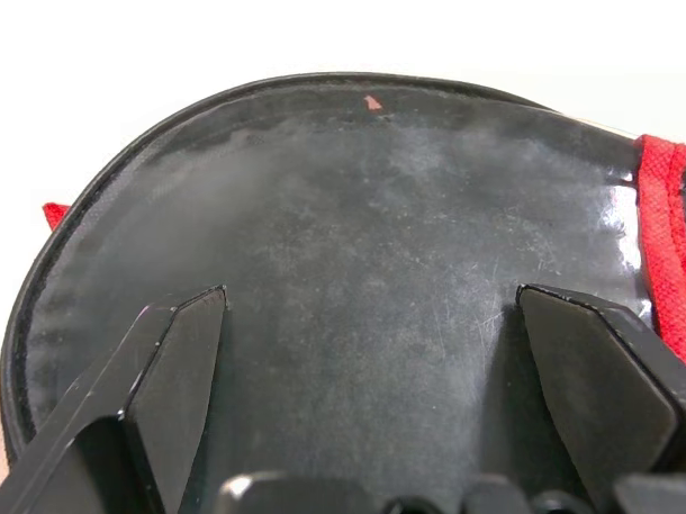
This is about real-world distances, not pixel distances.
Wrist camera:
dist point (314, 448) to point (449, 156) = 9.2 centimeters
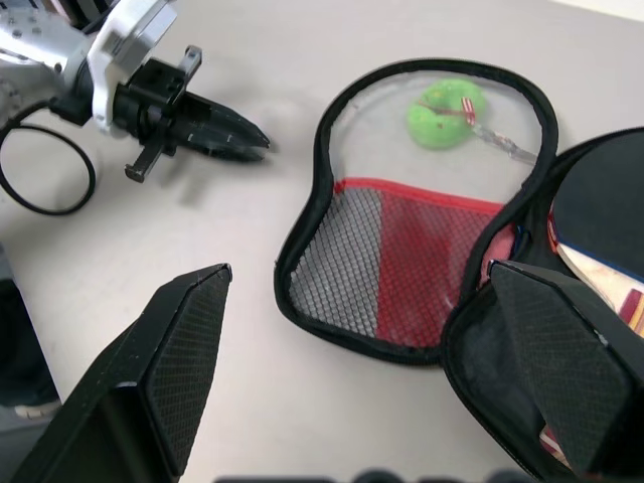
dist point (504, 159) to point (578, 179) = 5.2 centimeters
